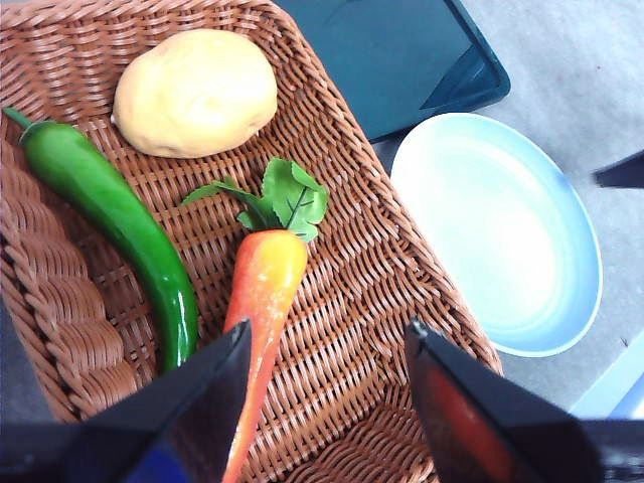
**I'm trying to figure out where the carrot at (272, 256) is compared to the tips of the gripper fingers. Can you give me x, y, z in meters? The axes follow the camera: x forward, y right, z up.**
[0.102, -0.030, 0.020]

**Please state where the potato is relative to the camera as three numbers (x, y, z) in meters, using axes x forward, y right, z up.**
[0.233, -0.067, 0.075]

